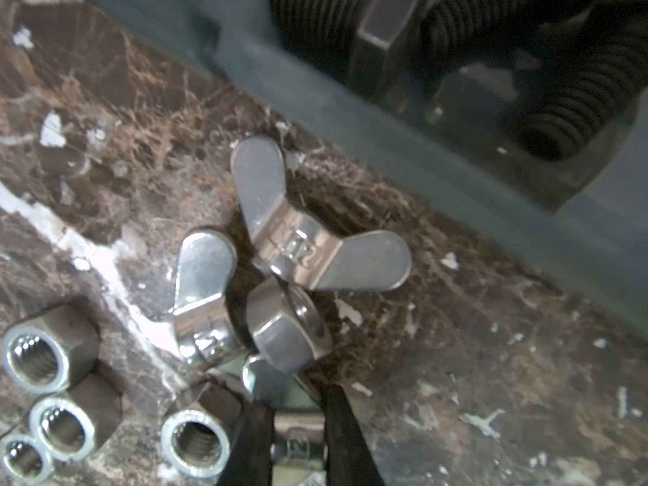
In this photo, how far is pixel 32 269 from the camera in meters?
0.090

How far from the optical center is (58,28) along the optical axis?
77 mm

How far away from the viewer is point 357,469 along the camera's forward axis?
6.3cm

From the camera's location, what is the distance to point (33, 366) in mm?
85

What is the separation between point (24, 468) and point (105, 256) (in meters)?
0.081

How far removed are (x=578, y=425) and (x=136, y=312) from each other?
0.150 m

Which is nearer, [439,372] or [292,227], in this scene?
[292,227]

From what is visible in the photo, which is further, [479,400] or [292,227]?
[479,400]

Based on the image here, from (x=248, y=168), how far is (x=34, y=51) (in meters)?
0.074

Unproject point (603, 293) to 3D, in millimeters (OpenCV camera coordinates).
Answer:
(80, 13, 90)

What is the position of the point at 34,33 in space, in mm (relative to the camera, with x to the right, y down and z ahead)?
(-86, -58, 77)

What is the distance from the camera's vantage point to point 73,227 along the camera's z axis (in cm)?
8.8

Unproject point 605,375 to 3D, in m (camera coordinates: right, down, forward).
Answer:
(0.087, 0.038, 0.097)

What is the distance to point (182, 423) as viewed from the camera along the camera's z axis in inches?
3.51

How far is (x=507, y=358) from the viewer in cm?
9.6

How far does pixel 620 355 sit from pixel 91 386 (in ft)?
0.563

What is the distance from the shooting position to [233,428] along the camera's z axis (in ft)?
0.299

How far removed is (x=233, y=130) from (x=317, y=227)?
38 millimetres

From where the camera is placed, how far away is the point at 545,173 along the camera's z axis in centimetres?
8.2
